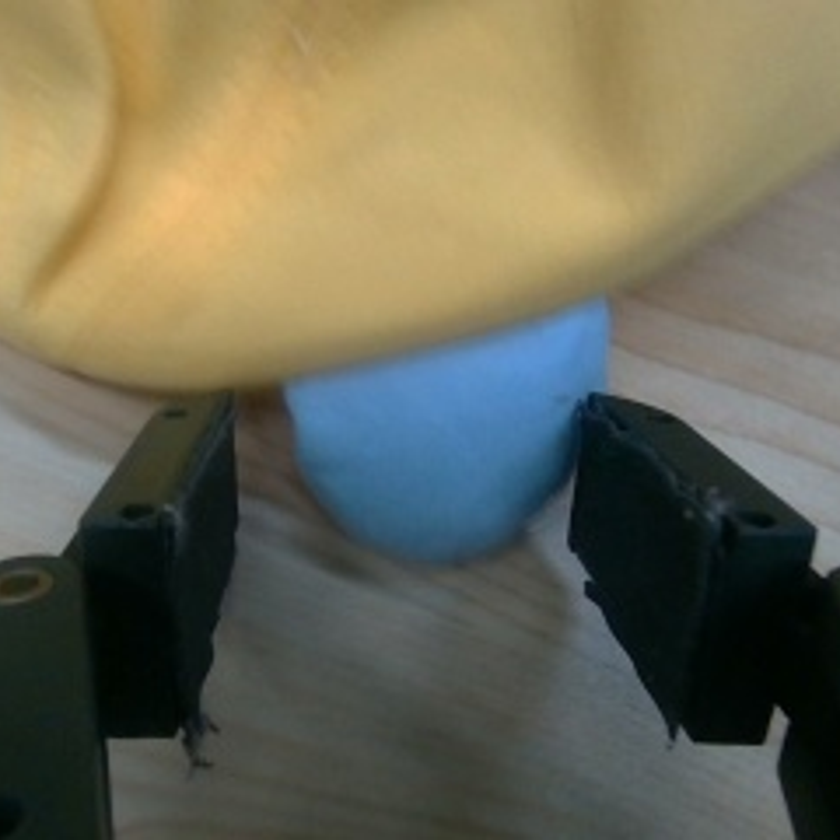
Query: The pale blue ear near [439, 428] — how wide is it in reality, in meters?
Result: 0.036 m
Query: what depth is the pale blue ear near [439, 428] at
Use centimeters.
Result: 10.3 cm
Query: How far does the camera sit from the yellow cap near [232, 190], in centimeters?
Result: 10.1 cm
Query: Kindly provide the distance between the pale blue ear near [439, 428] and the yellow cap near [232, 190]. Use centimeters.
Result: 4.2 cm
